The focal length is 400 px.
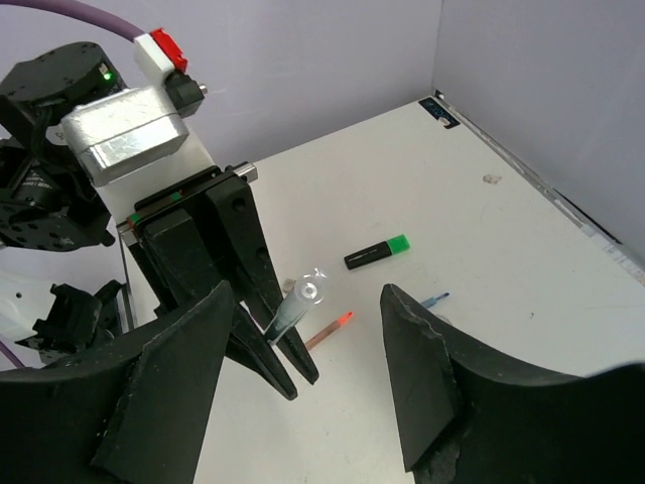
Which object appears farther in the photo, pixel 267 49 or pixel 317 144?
pixel 317 144

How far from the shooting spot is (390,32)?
2.484ft

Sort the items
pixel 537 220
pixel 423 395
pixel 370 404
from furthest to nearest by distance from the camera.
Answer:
pixel 537 220
pixel 370 404
pixel 423 395

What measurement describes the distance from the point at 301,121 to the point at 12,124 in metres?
0.646

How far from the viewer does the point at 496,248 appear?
0.625 meters

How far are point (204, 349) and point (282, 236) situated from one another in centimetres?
56.9

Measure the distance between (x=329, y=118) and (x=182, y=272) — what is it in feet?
2.344

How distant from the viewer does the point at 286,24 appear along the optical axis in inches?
26.21

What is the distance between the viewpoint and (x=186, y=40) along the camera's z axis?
2.033 ft

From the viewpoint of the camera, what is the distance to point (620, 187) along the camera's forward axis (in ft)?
1.935

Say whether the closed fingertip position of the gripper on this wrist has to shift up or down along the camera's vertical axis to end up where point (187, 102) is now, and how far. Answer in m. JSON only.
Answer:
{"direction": "up", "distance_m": 0.080}

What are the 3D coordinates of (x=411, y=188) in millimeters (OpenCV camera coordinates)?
(161, -108, 715)

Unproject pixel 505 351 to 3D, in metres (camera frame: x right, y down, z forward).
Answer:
(0.247, 0.140, 0.531)

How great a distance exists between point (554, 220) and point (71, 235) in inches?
26.41

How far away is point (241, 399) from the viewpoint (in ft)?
1.736

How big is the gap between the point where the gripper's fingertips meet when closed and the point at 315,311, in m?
0.451

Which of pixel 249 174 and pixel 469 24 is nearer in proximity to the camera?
pixel 249 174

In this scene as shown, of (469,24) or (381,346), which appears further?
(469,24)

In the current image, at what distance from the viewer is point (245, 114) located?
0.759 meters

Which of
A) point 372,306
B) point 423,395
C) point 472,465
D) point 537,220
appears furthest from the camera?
point 537,220

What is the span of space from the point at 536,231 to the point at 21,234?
0.667 meters

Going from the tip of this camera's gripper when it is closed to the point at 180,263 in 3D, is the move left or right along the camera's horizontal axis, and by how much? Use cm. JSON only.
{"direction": "left", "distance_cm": 6.5}

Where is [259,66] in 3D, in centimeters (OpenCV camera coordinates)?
(-11.3, -32.4, 70.0)

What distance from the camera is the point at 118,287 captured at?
25.13 inches

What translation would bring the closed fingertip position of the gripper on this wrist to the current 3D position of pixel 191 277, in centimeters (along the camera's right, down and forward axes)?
(-6.1, -0.1, 5.3)

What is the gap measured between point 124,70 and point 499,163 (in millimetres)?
659

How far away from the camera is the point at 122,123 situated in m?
0.155
